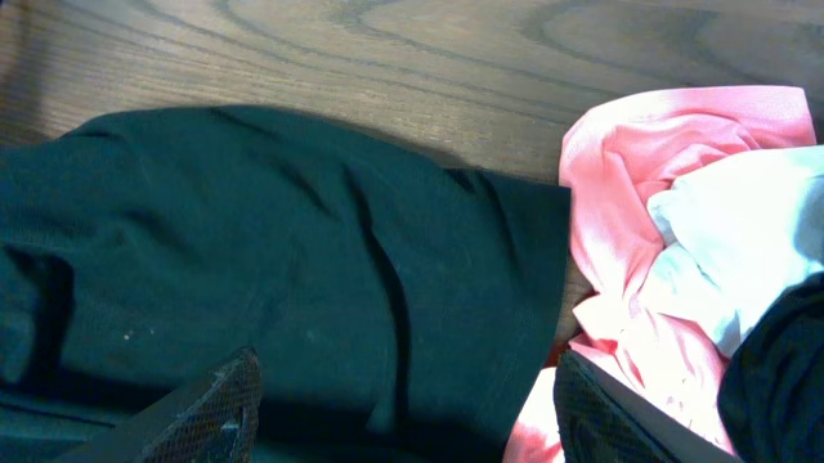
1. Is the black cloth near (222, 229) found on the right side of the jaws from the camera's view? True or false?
false
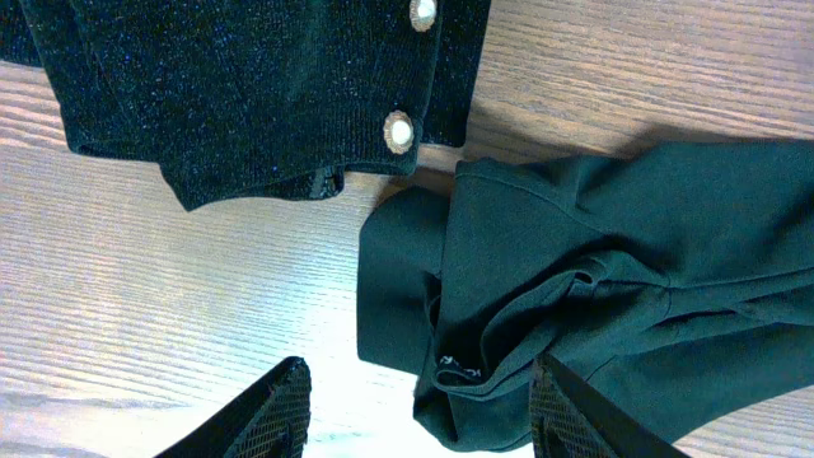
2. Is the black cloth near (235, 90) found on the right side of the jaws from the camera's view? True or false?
false
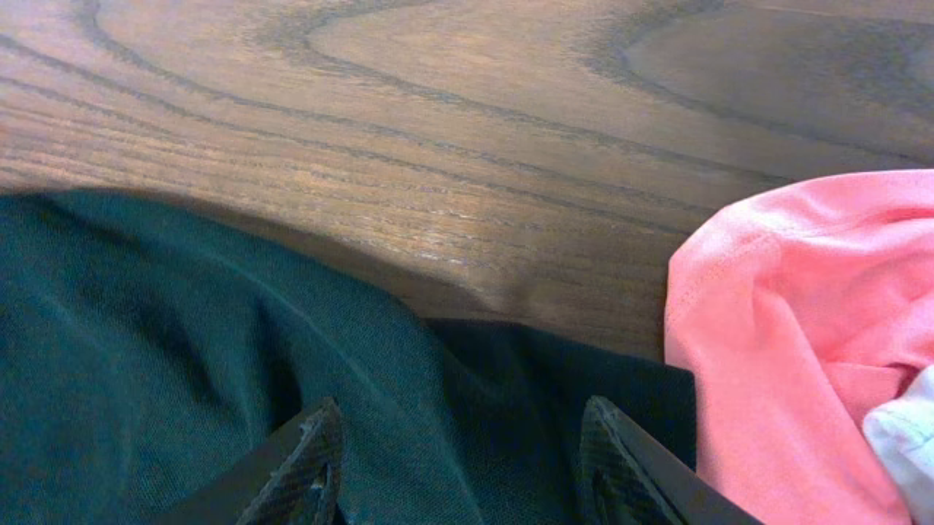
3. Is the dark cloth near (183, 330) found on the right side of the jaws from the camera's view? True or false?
false
